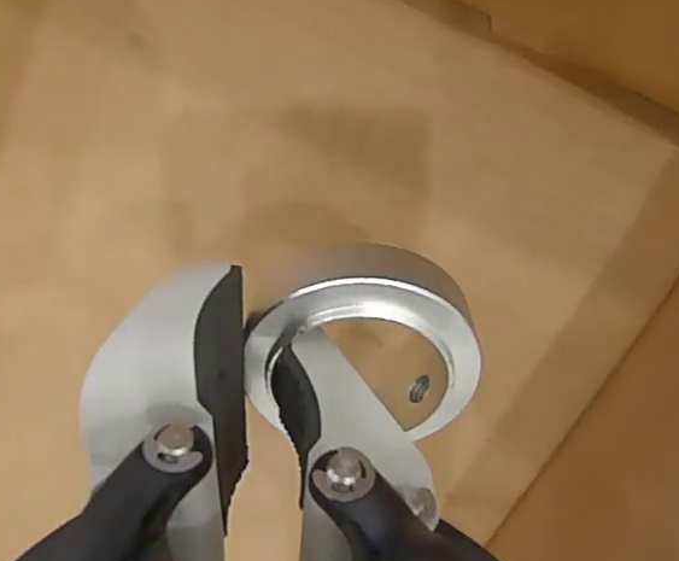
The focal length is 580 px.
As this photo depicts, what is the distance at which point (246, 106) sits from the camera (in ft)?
0.497

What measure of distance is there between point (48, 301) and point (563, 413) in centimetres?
15.4

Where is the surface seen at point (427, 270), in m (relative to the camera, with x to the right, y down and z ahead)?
(0.017, -0.002, 0.120)

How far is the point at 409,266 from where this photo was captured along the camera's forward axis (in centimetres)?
11.8

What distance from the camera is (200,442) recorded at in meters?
0.085

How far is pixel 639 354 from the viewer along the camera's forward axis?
158mm

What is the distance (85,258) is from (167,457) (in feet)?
0.328

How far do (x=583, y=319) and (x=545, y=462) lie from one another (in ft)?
0.142

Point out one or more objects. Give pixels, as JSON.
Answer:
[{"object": "silver metal ring", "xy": [376, 307]}]

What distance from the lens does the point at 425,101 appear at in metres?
0.150

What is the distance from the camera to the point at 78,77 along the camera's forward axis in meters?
0.151

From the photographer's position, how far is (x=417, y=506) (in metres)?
0.086

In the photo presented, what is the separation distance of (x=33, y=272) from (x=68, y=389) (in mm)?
39

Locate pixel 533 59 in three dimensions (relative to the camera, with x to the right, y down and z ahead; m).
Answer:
(0.046, -0.052, 0.146)

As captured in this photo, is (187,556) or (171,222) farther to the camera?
(171,222)

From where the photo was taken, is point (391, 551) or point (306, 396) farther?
point (306, 396)

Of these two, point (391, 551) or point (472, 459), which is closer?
point (391, 551)

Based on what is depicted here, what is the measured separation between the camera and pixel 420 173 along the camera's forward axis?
15.4 cm
